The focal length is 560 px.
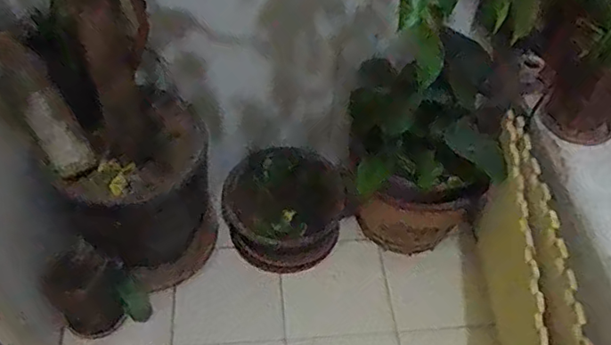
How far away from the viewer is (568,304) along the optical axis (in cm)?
95.4

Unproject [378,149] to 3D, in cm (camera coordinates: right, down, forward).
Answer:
(16.1, -5.1, 127.1)

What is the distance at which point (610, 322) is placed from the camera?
3.315 ft

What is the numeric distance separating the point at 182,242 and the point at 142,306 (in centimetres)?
20.0

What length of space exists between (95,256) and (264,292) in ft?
1.46

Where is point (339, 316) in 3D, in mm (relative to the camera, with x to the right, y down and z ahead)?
(90, 382, 1474)

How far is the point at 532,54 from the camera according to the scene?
1340 mm

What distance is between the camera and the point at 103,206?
1.25 metres

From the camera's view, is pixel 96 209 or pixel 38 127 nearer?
pixel 38 127

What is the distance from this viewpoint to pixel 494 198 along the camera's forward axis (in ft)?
4.75

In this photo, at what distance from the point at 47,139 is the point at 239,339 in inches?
26.85

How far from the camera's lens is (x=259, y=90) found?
4.742 feet

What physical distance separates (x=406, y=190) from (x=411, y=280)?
289 millimetres

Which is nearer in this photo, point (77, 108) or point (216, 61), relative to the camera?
point (77, 108)

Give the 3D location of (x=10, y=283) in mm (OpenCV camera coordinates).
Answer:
(-669, 252, 1236)

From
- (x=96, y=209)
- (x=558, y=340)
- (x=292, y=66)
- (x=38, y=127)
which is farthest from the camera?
(x=292, y=66)

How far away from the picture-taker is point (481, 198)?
145.8 centimetres

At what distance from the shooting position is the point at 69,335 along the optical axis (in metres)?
1.33

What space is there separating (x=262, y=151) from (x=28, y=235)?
0.63 metres

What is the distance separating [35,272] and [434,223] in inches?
39.24

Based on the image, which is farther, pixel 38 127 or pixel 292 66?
pixel 292 66

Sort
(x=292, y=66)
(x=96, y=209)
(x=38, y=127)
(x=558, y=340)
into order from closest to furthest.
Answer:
(x=558, y=340) < (x=38, y=127) < (x=96, y=209) < (x=292, y=66)

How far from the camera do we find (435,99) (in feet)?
4.04
